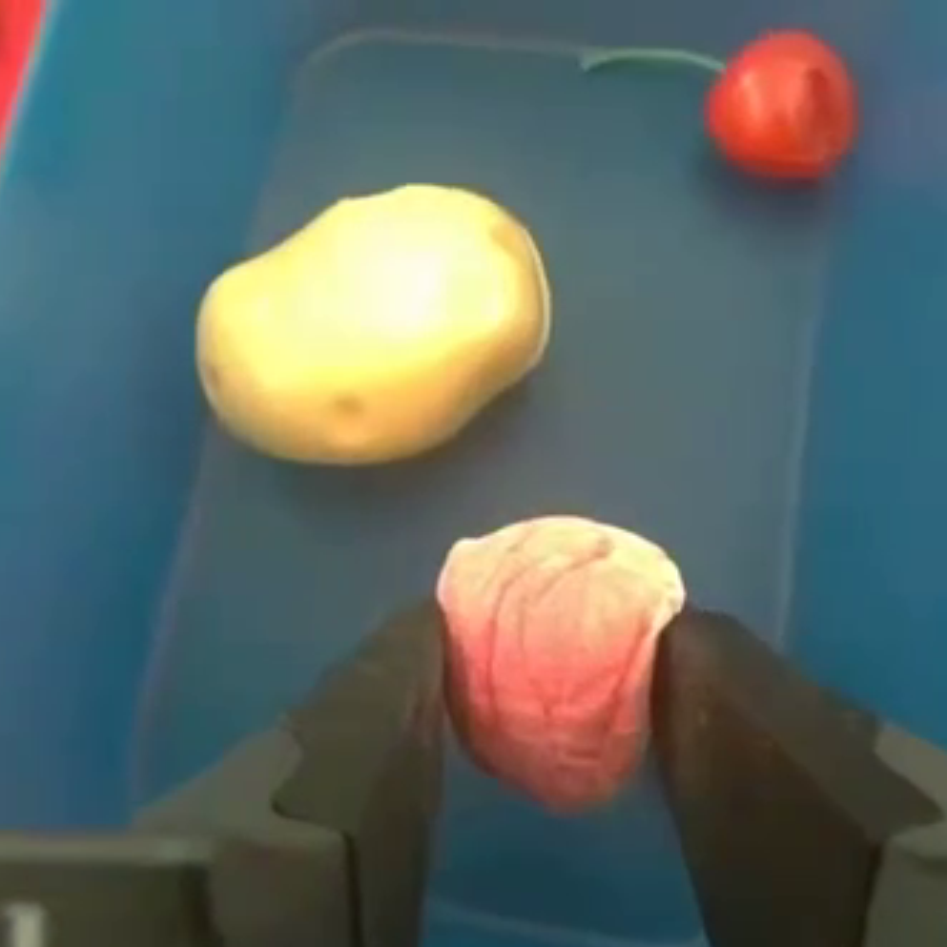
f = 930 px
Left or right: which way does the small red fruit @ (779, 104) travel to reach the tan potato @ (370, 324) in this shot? left
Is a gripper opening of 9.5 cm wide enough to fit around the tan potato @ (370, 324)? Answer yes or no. yes
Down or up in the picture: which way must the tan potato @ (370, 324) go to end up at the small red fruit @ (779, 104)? up
